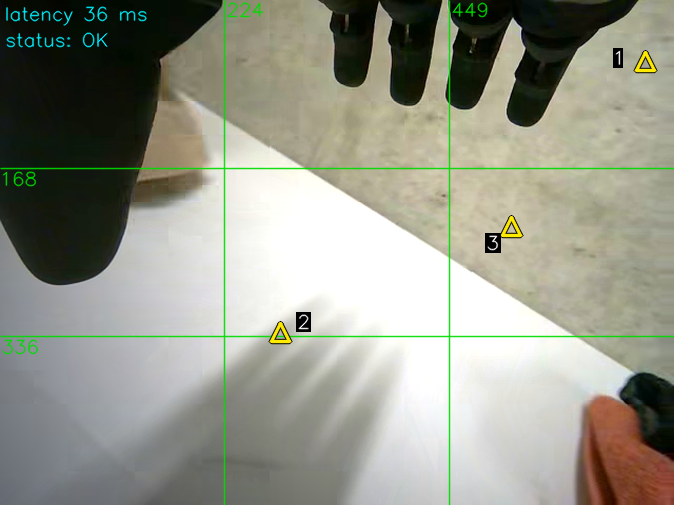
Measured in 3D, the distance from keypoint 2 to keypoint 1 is 0.501 metres.
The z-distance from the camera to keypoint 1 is 0.463 metres.
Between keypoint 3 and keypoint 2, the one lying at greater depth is keypoint 3.
